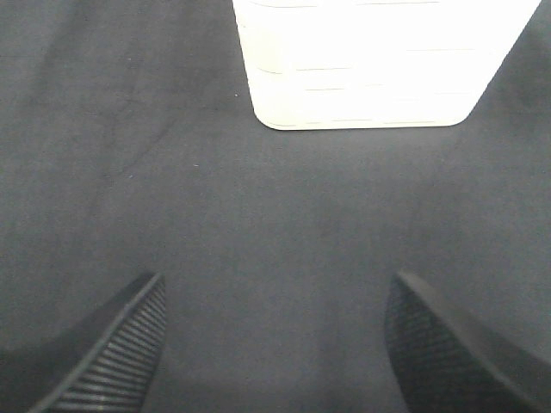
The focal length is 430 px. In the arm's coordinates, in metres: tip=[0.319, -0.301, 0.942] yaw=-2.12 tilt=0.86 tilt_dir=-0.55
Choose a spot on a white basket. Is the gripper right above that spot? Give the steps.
White basket: pixel (380, 60)
Going straight down, the gripper lands at: (269, 378)
Error right in the picture ≈ 0.088 m
Error up in the picture ≈ 0.225 m
Picture right, in the arm's axes = (cos(yaw), sin(yaw)) = (cos(-2.12), sin(-2.12)) = (-0.522, -0.853)
Picture up, in the arm's axes = (-sin(yaw), cos(yaw)) = (0.853, -0.522)
Move = error right × picture right + error up × picture up = 0.088 × (-0.522, -0.853) + 0.225 × (0.853, -0.522) = (0.146, -0.193) m
Goal = tip + move = (0.319, -0.301) + (0.146, -0.193) = (0.465, -0.494) m
Length of the move = √(0.146² + (-0.193)²) = 0.242 m
Lined up (within 0.02 m)? 0.242 ≥ 0.02, so no
